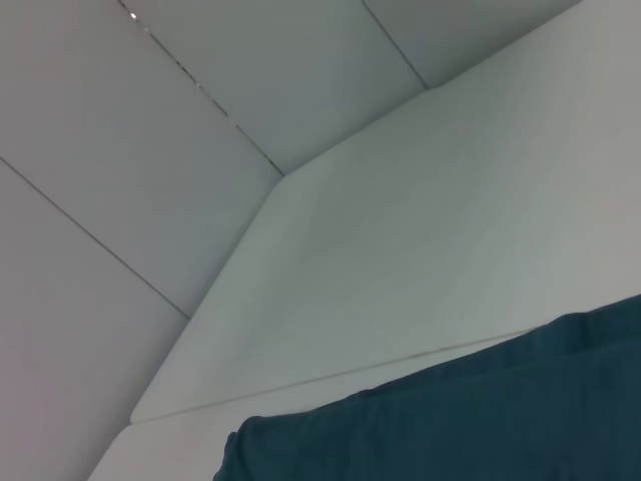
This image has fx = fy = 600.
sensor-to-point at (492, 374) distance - 17.1 inches
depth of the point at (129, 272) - 39.1 inches
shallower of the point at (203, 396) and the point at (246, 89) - the point at (203, 396)
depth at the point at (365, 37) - 38.6 inches
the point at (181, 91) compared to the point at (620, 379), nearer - the point at (620, 379)
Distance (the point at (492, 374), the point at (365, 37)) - 27.3 inches
